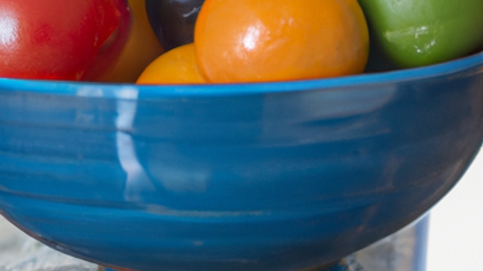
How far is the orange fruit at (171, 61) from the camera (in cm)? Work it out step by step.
Endpoints: (136, 82), (205, 81)
Physical size ≈ 3.0 cm
Size in the image = √((205 - 136)² + (82 - 81)²) = 69 px
Focal length ≈ 1610 px
Depth = focal length · physical size / size in the image = 1610 · 3.0 / 69 = 70.0 cm
